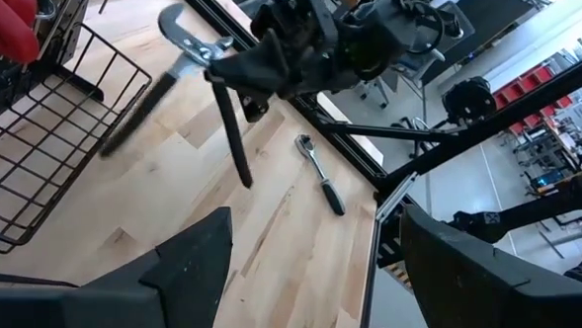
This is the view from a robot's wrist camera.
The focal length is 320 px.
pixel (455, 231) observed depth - 0.09 m
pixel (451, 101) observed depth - 3.36 m
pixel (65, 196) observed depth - 0.36 m
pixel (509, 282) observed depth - 0.06 m
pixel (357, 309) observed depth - 0.57 m
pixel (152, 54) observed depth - 0.57 m
